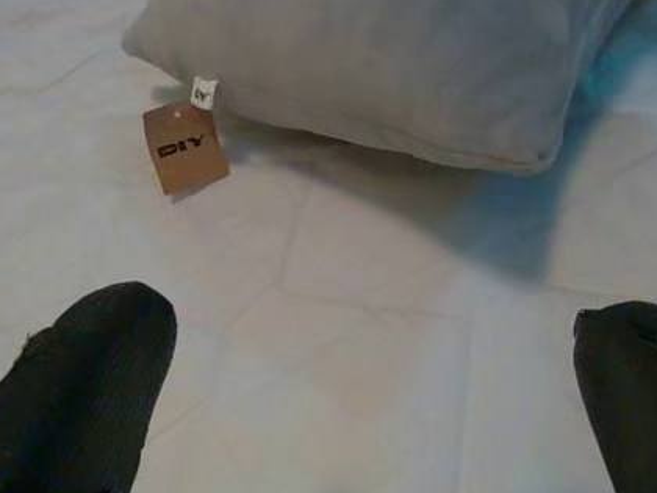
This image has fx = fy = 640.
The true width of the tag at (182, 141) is 36mm.
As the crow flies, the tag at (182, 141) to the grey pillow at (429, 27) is 156mm.
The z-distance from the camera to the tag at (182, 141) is 332mm.
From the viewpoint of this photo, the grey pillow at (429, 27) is 221mm away.
